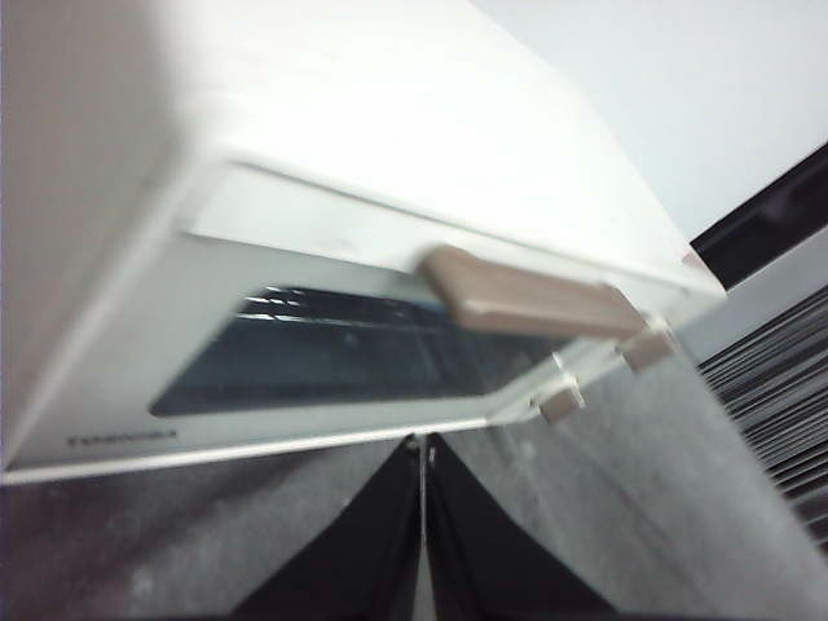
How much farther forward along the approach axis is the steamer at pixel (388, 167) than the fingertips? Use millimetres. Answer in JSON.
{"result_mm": 54}
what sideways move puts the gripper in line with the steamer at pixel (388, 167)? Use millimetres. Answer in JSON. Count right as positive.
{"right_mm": -10}
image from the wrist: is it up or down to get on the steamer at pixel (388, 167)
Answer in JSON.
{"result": "up"}
